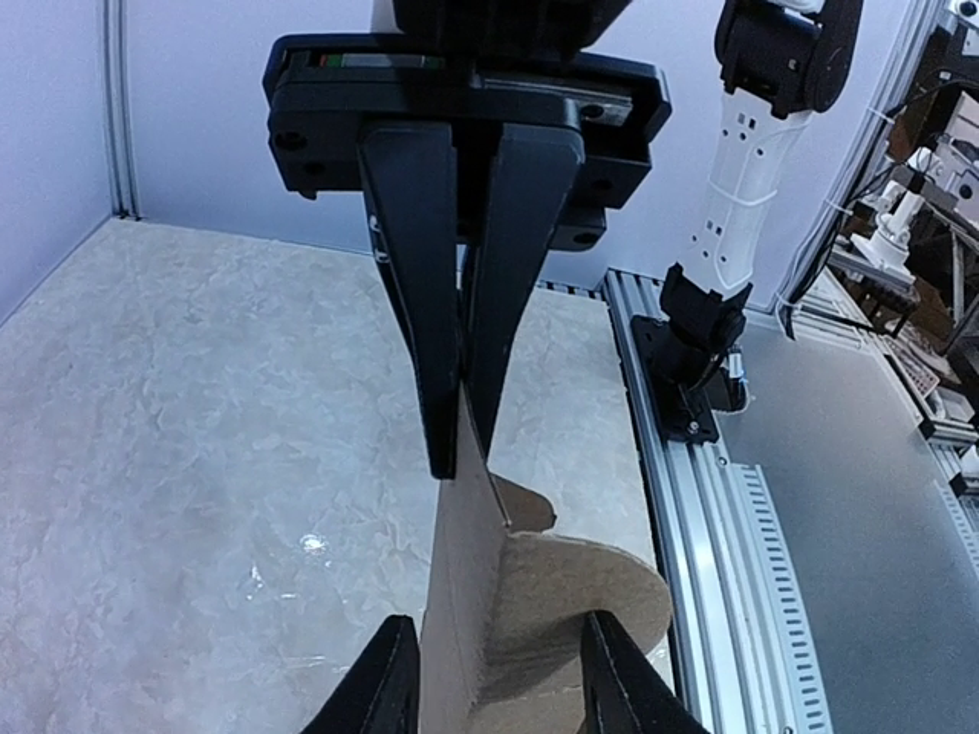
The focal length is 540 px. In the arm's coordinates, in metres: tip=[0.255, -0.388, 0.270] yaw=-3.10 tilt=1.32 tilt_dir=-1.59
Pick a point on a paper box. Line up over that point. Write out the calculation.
Paper box: pixel (528, 612)
Going straight down, the gripper lands at: (497, 635)
Offset right in the picture ≈ 0.004 m
Offset up in the picture ≈ 0.001 m
Picture right, in the arm's axes = (cos(yaw), sin(yaw)) = (cos(-3.10), sin(-3.10)) = (-0.999, -0.042)
Picture up, in the arm's axes = (-sin(yaw), cos(yaw)) = (0.042, -0.999)
Move = offset right · picture right + offset up · picture up = 0.004 · (-0.999, -0.042) + 0.001 · (0.042, -0.999) = (-0.004, -0.001) m
Goal = tip + move = (0.255, -0.388) + (-0.004, -0.001) = (0.251, -0.389) m
Distance to move = √((-0.004)² + (-0.001)²) = 0.004 m
Lined up before moving (within 0.02 m)? 0.004 < 0.02, so yes
